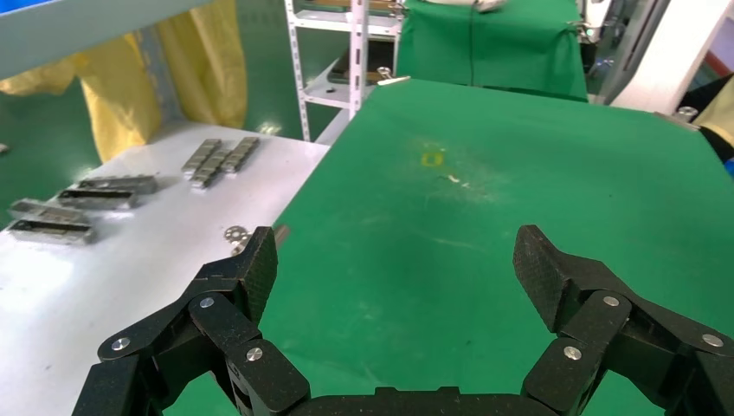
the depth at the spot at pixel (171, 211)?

61.1 cm

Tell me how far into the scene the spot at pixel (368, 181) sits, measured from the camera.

57.0 cm

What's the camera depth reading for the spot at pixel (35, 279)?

47.9 cm

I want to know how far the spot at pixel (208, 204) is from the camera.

62.8 cm

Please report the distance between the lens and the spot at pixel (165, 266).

51.2 cm

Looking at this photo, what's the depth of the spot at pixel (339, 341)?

39.0 cm

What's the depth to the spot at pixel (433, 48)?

135.9 cm

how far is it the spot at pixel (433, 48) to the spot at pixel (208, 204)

106.0 cm

